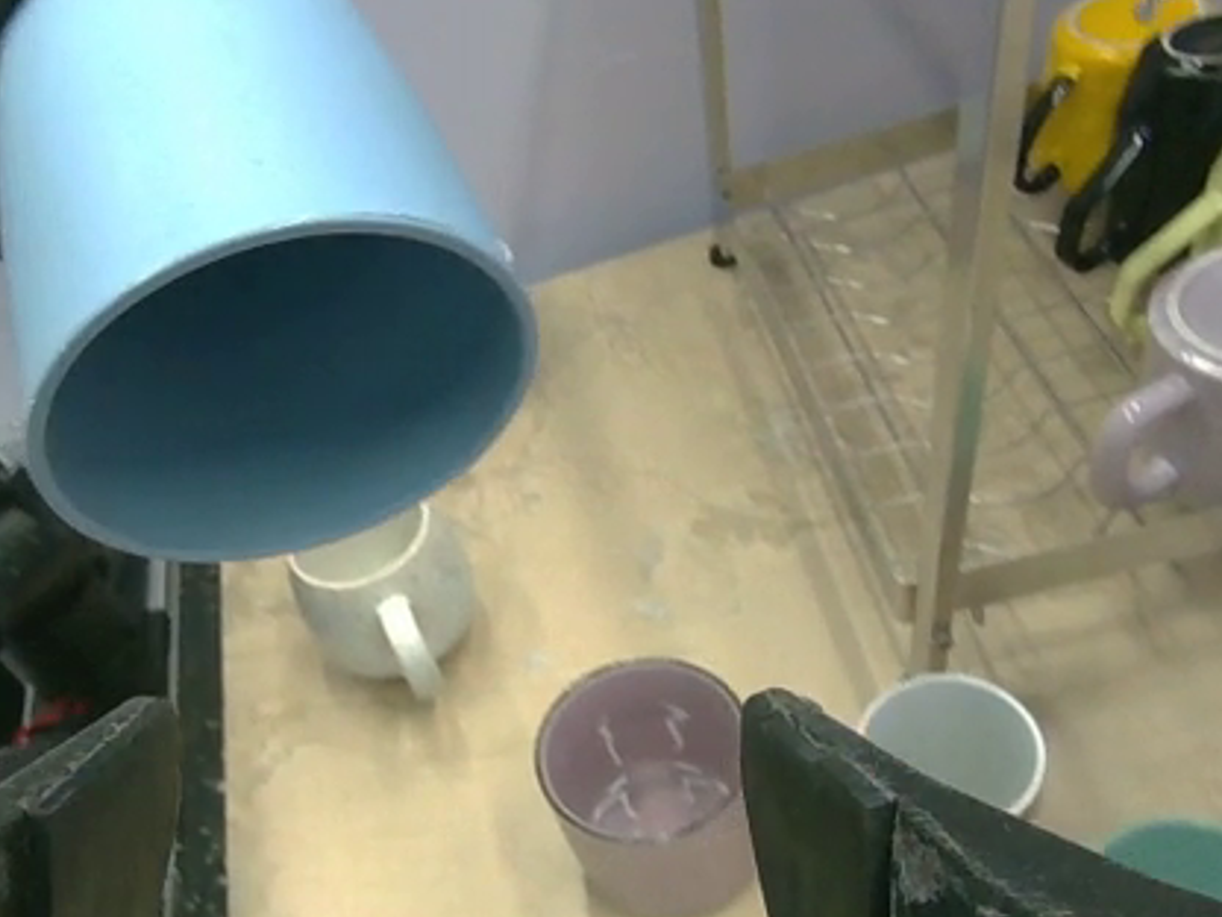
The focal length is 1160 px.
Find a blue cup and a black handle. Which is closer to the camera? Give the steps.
Blue cup: at (274, 310), depth ≈ 20.7 cm
Black handle: at (1082, 257), depth ≈ 61.4 cm
Comparison: 20.7 < 61.4
Answer: blue cup
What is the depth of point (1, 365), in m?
0.876
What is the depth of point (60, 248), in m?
0.152
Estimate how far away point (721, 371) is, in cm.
73.7
